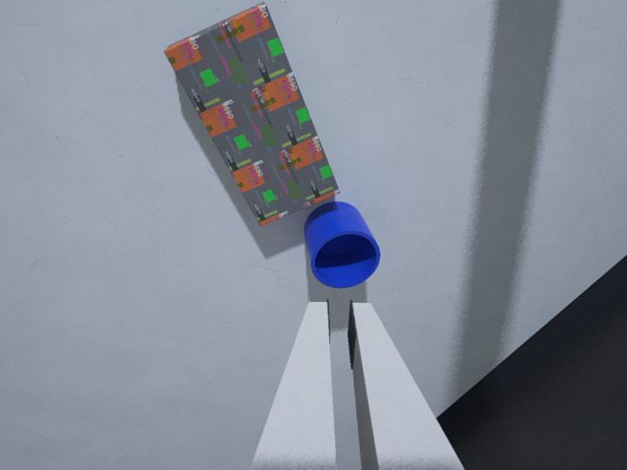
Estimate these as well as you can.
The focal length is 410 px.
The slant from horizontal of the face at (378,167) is 0°.
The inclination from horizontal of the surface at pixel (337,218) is 89°.
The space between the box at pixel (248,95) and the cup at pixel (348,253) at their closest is 2.0 centimeters.
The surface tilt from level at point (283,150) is 0°.
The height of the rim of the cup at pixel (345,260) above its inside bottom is 4.7 centimeters.
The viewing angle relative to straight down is 34°.
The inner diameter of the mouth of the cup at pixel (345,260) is 5.5 centimeters.
